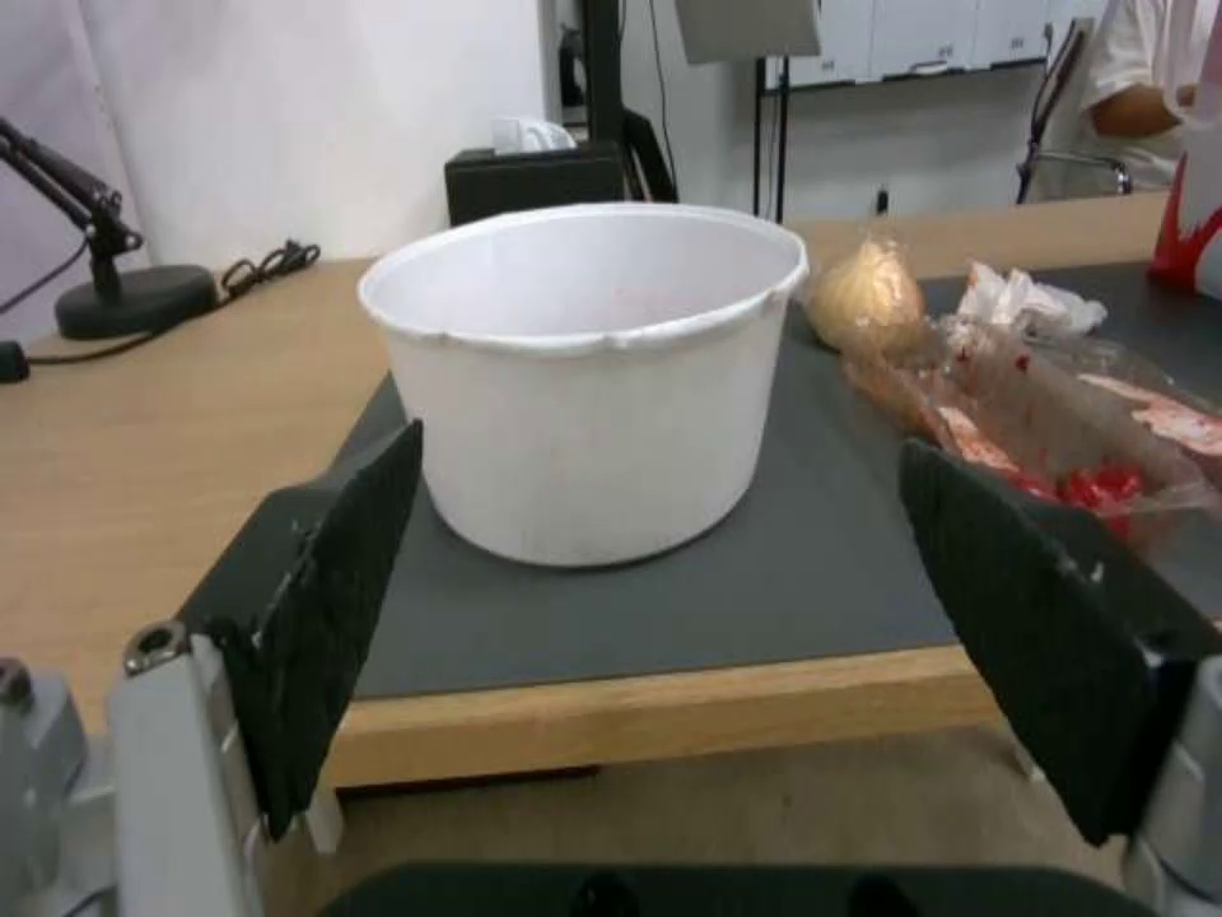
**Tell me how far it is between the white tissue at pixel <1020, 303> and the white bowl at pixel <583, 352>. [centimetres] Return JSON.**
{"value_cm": 39.0}

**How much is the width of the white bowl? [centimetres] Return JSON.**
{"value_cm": 17.6}

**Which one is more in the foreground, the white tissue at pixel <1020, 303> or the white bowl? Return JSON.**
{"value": "white bowl"}

